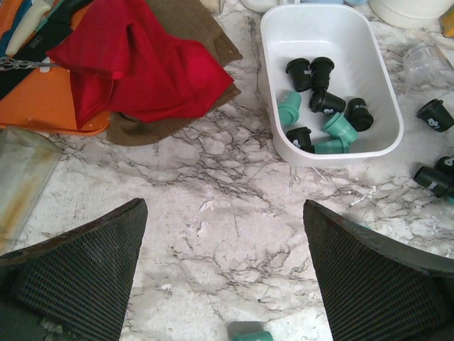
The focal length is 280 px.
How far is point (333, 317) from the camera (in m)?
0.110
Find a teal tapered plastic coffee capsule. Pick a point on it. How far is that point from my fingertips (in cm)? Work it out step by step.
Where the fingertips would meet: at (215, 205), depth ≈ 15.0 cm
Teal tapered plastic coffee capsule: at (338, 127), depth ≈ 37.6 cm
Ahead = object depth − fingertip depth = 37.6 − 15.0 = 22.6 cm
Right of the fingertips ≈ 15.7 cm
Down from the fingertips ≈ -7.8 cm
Distance = √(ahead² + right² + down²) = √(22.6² + 15.7² + (-7.8)²) = 28.6 cm
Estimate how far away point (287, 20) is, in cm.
42.1
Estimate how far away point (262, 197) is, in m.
0.369
